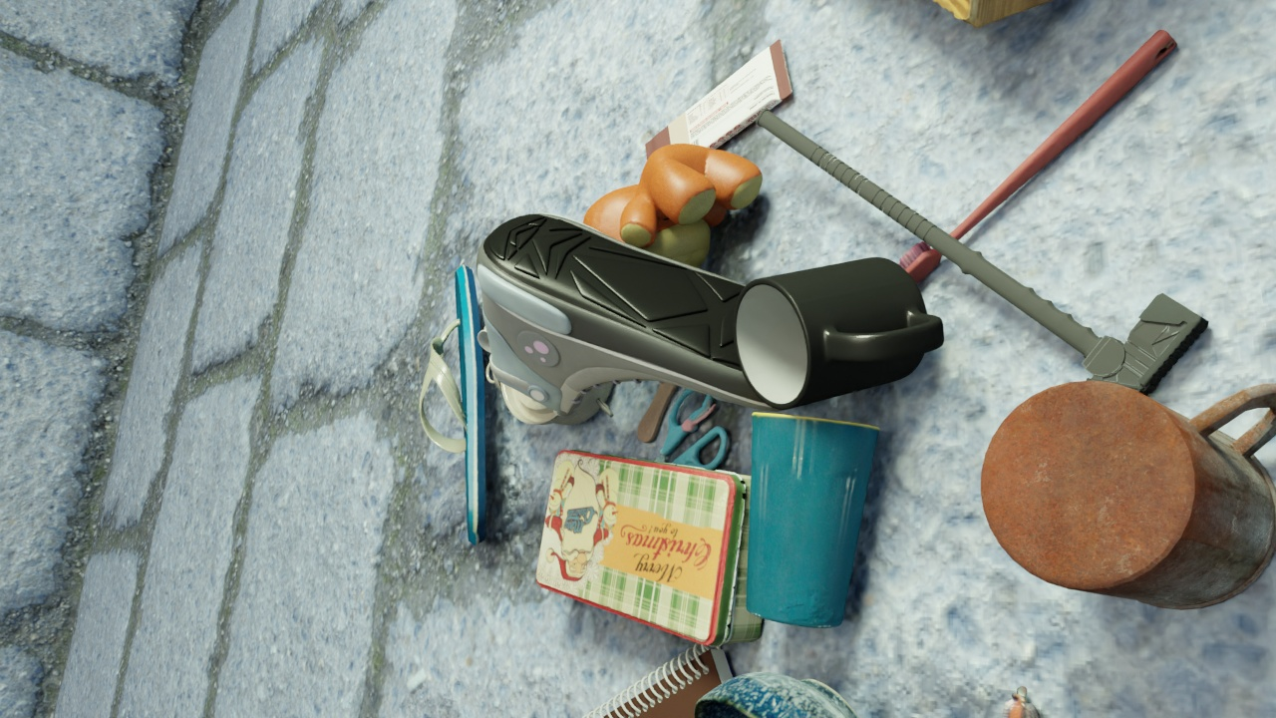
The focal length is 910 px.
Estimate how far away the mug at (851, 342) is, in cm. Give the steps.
Edges: (740, 362), (941, 320)
Physical span parallel to the image plane ≈ 12.0 cm
Apparent span = √((941 − 740)² + (362 − 320)²) = 205 px
Depth = focal length × physical span / apparent span = 910 × 12.0 / 205 = 53.3 cm
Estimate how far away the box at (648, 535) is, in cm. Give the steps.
Edges: (539, 546), (747, 546)
Physical span parallel to the image plane ≈ 15.2 cm
Apparent span = 747 − 539 = 208 px
Depth = focal length × physical span / apparent span = 910 × 15.2 / 208 = 66.5 cm
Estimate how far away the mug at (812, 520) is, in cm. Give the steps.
Edges: (816, 418), (791, 625)
Physical span parallel to the image plane ≈ 12.8 cm
Apparent span = √((816 − 791)² + (625 − 418)²) = 209 px
Depth = focal length × physical span / apparent span = 910 × 12.8 / 209 = 55.7 cm
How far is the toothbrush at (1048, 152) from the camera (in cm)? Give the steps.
Edges: (908, 272), (1168, 35)
Physical span parallel to the image plane ≈ 20.5 cm
Apparent span = √((1168 − 908)² + (272 − 35)²) = 352 px
Depth = focal length × physical span / apparent span = 910 × 20.5 / 352 = 53.0 cm
